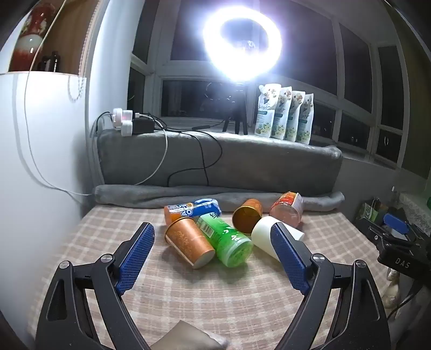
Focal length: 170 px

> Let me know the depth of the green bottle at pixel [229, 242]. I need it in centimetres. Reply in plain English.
It's about 27.3 cm away.
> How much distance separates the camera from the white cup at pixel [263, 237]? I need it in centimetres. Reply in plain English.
30.4 cm.
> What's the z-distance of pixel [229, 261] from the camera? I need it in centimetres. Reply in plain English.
Approximately 26.3 cm.
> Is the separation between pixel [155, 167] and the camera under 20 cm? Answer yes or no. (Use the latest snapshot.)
no
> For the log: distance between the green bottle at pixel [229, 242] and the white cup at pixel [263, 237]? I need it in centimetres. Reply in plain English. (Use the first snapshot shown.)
They're about 7.8 cm apart.
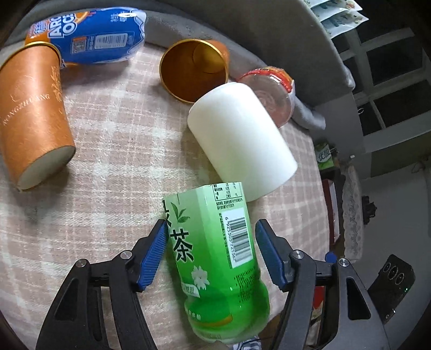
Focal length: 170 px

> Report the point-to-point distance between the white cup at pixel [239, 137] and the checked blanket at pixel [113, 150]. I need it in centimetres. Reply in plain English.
Around 10.3 cm, point to point.
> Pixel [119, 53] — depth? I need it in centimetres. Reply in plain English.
Maybe 10.6 cm.
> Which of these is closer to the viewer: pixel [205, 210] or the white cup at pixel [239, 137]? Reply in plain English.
pixel [205, 210]
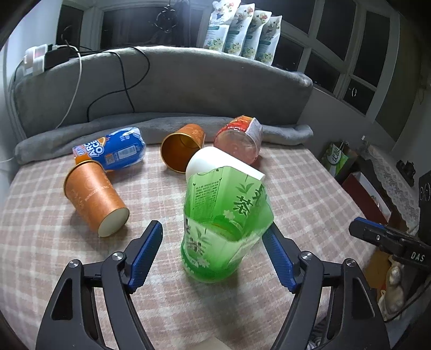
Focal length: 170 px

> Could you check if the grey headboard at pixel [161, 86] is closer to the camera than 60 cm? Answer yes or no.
yes
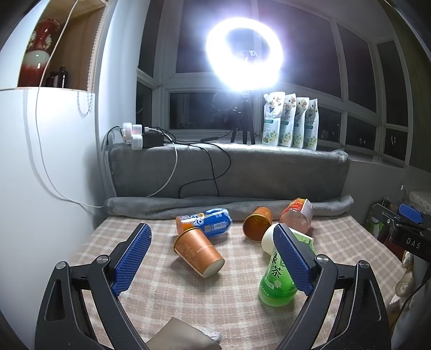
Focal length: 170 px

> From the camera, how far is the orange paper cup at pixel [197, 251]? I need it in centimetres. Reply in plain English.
The depth is 27.3 cm.
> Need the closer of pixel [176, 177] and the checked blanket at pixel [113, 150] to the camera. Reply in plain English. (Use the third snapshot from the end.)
The checked blanket at pixel [113, 150], by the look of it.
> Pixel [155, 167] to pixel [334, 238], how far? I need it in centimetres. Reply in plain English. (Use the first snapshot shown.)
Straight line: 55.5 cm.
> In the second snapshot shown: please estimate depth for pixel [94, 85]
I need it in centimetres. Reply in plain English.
That's 11.2 cm.
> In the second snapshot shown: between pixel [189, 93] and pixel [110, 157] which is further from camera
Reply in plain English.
Pixel [189, 93].
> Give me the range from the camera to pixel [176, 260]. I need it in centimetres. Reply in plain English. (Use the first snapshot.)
About 28.9 cm from the camera.
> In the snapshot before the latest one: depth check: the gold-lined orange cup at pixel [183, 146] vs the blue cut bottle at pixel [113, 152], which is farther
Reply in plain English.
The more distant is the gold-lined orange cup.
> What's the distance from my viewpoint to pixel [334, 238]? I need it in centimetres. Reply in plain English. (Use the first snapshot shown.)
Its depth is about 34.8 cm.
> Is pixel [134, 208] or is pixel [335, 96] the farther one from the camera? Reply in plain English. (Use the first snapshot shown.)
Pixel [335, 96].
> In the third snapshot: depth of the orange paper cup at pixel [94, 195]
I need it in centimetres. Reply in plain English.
It's roughly 15.5 cm from the lens.
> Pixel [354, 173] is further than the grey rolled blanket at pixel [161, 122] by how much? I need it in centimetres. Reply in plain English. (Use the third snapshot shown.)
Pixel [354, 173] is 25.5 cm farther back.
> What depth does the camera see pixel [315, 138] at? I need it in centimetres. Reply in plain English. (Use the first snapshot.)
Roughly 124.5 cm from the viewpoint.
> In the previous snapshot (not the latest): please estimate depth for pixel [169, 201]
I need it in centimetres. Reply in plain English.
Maybe 24.1 cm.
